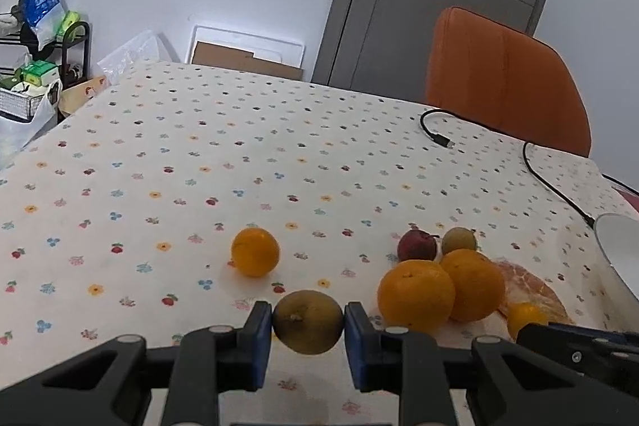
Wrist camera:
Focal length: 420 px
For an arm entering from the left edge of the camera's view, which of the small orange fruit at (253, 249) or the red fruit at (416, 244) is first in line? the small orange fruit
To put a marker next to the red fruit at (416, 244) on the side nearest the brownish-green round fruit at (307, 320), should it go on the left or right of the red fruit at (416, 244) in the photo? left
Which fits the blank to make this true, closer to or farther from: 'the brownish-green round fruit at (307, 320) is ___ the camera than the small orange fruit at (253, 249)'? closer to
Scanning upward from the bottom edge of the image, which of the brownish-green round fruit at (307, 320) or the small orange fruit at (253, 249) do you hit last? the small orange fruit
